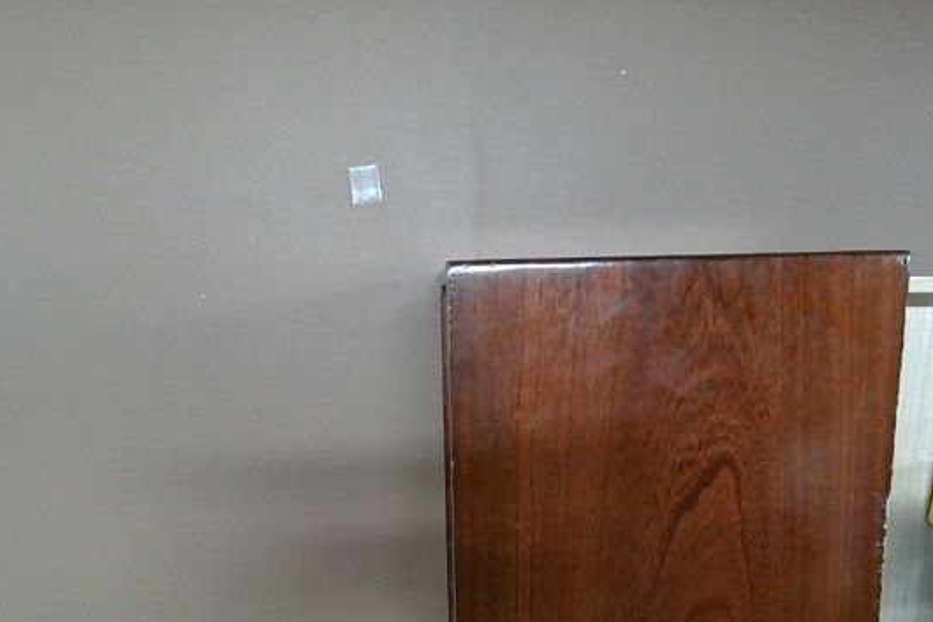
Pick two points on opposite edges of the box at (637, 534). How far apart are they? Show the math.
Real span ≈ 25.5 cm
Edges: (447, 538), (882, 529)
Span in the image = √((882 - 447)² + (538 - 529)²) = 435 px
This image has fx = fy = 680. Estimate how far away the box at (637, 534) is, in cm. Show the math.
Distance = focal length × real span / span in the image = 680 × 25.5 / 435 = 39.9 cm
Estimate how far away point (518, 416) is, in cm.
38.3
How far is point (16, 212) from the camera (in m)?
0.564
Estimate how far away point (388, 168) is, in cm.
56.0
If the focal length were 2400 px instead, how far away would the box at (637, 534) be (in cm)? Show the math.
Distance = focal length × real span / span in the image = 2400 × 25.5 / 435 = 140.7 cm
